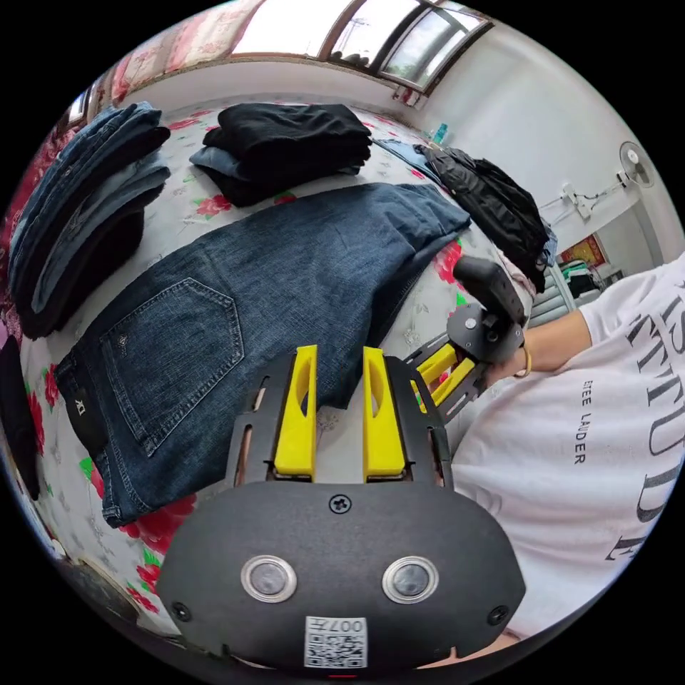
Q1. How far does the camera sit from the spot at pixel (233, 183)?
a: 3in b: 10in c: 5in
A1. b

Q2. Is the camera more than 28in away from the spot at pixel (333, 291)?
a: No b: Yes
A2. a

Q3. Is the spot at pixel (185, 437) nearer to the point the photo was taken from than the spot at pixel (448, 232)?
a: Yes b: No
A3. a

